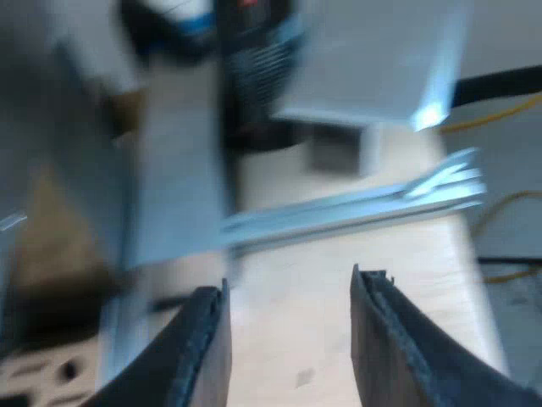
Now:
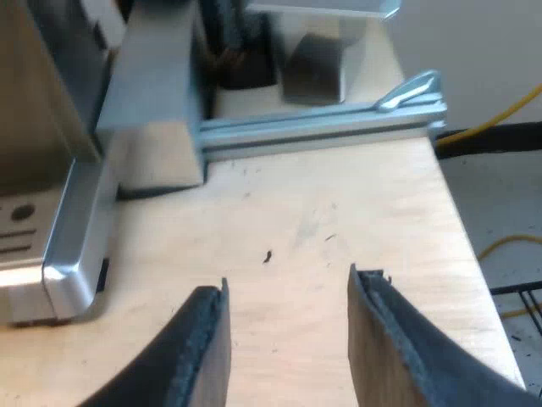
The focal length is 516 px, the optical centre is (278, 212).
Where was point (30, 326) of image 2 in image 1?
out of view
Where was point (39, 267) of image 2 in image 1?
out of view
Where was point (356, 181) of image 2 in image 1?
hidden
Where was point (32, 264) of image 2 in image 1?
out of view
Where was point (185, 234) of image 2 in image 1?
hidden
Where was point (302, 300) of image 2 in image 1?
out of view
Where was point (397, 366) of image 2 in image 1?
on the gripper
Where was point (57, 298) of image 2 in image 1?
out of view
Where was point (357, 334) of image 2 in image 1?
on the gripper
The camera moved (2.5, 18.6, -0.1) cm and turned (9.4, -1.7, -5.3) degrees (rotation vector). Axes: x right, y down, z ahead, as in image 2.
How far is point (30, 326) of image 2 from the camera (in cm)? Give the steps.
Match in image 1: out of view, so can't triangulate
Depth ≈ 39.9 cm
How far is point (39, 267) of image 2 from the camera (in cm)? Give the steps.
Match in image 1: out of view, so can't triangulate
Depth ≈ 36.7 cm
